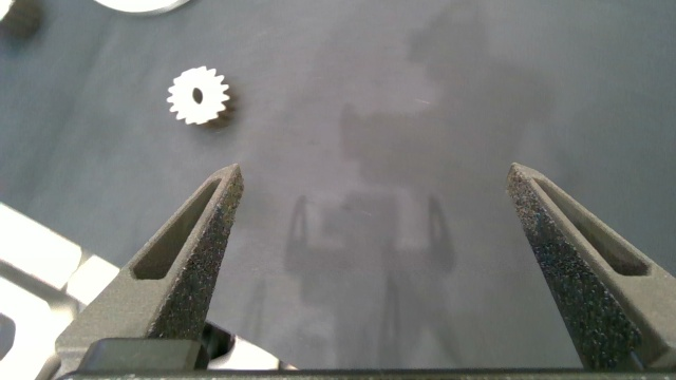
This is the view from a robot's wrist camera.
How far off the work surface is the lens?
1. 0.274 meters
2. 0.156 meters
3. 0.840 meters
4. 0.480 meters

1

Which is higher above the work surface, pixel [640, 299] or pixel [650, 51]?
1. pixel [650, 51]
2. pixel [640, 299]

2

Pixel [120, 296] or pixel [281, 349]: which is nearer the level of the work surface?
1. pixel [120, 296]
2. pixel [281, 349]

2

